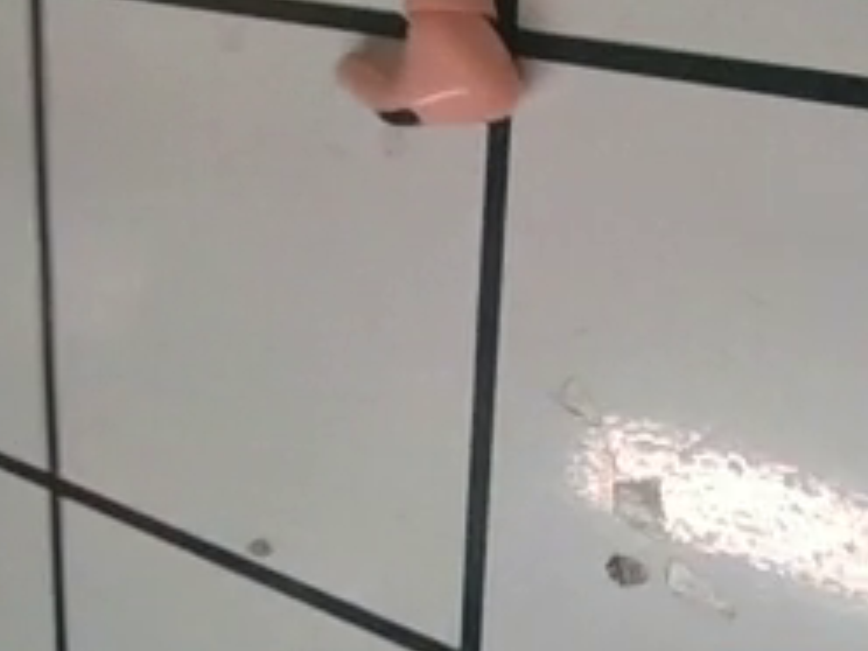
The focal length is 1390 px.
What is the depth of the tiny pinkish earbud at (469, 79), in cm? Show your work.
Real span ≈ 1.8 cm
Endpoints: (407, 25), (510, 115)
Span in pixels = √((510 − 407)² + (115 − 25)²) = 137 px
Distance from the camera = focal length × real span ÷ span in pixels = 1390 × 1.8 ÷ 137 = 18.3 cm
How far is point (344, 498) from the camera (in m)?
0.229
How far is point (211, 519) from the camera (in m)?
0.249
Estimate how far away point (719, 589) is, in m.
0.192
